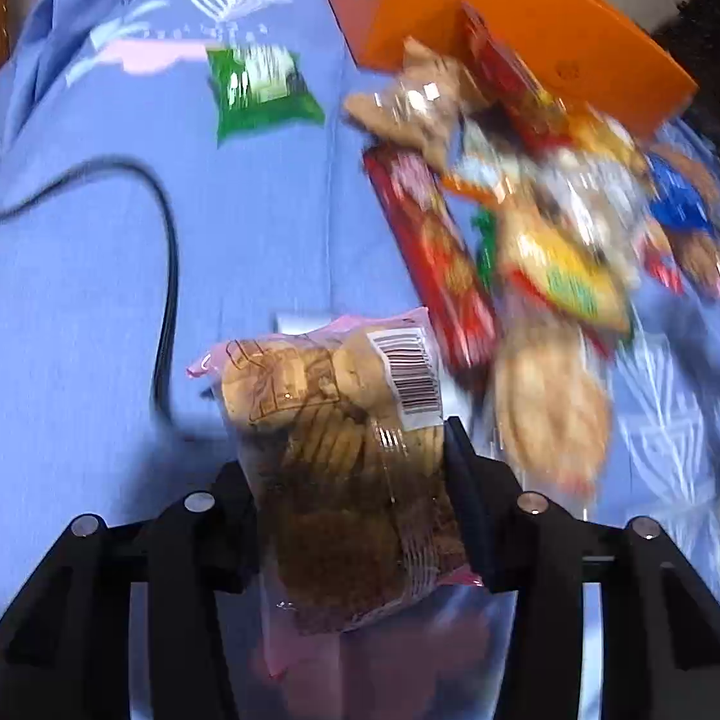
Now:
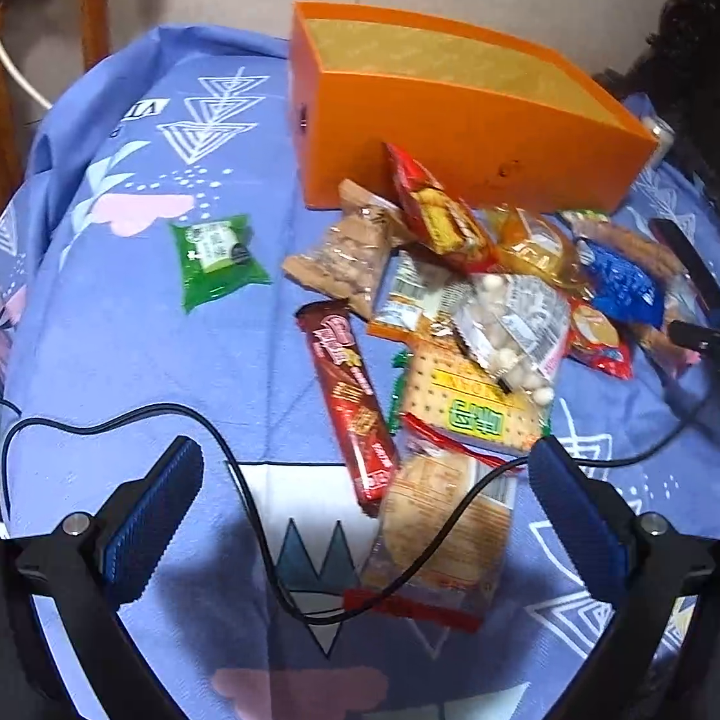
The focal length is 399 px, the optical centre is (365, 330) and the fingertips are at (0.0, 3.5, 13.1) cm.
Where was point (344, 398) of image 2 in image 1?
[435, 244]
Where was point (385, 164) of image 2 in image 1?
[458, 29]
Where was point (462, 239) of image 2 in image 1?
[555, 103]
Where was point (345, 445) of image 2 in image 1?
[431, 301]
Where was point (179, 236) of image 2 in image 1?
[219, 59]
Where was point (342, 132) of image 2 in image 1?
out of view
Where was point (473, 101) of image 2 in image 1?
out of view
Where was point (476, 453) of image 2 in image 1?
[576, 328]
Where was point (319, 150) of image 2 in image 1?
[393, 2]
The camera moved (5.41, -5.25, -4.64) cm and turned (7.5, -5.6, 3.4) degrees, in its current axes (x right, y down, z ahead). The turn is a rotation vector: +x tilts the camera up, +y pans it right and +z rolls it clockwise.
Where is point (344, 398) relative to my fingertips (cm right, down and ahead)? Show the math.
In image 1: (435, 244)
Lens distortion: small
Without the rotation = (435, 244) rotated by (-7.5, 5.6, -3.4) degrees = (470, 291)
Parallax in x = 470 - 344 = 126 px
Pixels from centre = 470 - 365 = 105 px
Depth = (focal length * move right - pixels from centre * move ahead) / parallax = (399 * 5.41 - 105 * (-4.64)) / 126 = (2158.59 - (-487.2)) / 126 = 2645.79 / 126 = 21.0 cm
Right of the camera = (x - centre x) * depth / focal length = (344 - 365) * 21.0 / 399 = -1.1 cm
Down from the camera = (y - centre y) * depth / focal length = (398 - 330) * 21.0 / 399 = 3.6 cm
From the fingertips = (right, down, depth) - fingertips = (-1.1, 3.6, 21.0) - (0.0, 3.5, 13.1) = (-1.1, 0.1, 7.9) cm
Would the fingertips close on that exact spot? no
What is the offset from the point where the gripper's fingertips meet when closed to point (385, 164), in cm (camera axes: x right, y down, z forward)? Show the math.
In image 1: (458, 29)
Lens distortion: too large to triangulate
Depth by eye: about 26.8 cm
Right of the camera: about 1.4 cm
Down from the camera: about -11.9 cm
From the fingertips = (right, down, depth) - fingertips = (1.4, -11.9, 26.8) - (0.0, 3.5, 13.1) = (1.4, -15.4, 13.7) cm
Would the fingertips close on that exact spot? no
